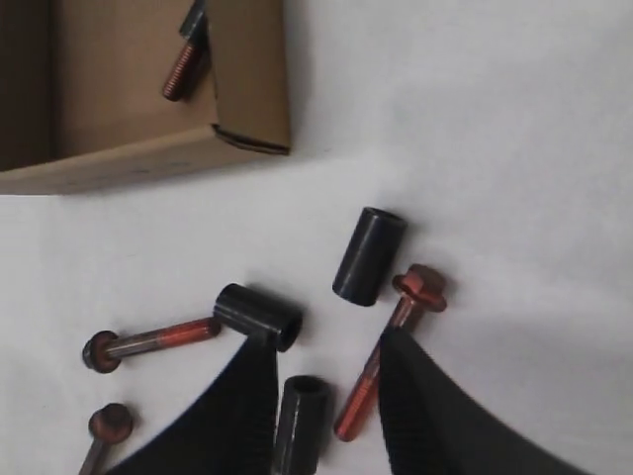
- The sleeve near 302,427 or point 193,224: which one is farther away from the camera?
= point 193,224
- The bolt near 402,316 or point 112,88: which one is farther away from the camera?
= point 112,88
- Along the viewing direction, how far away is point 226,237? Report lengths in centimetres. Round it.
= 23
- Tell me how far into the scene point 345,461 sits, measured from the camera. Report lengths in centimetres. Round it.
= 20
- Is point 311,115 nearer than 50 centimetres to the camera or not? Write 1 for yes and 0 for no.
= 1
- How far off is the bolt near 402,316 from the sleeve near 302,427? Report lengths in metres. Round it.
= 0.06
